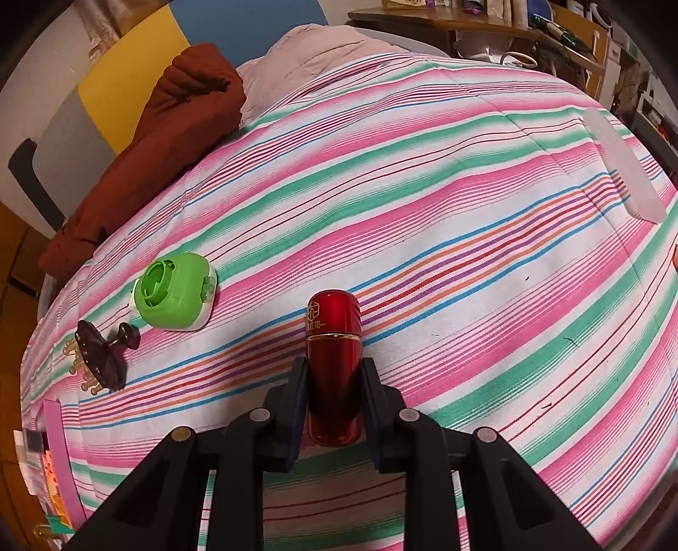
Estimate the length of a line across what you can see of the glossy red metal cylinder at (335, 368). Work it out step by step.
Real size ≈ 2.1 cm
Opposite edges: (309, 368), (357, 368)
Size in the image = 357 − 309 = 48 px
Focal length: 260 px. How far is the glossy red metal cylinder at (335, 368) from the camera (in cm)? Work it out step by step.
Distance from the camera = focal length × real size / size in the image = 260 × 2.1 / 48 = 11.4 cm
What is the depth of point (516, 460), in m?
0.051
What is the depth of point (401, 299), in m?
0.135
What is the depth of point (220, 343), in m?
0.153
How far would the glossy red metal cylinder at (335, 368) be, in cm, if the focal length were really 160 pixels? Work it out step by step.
Distance from the camera = focal length × real size / size in the image = 160 × 2.1 / 48 = 7.0 cm
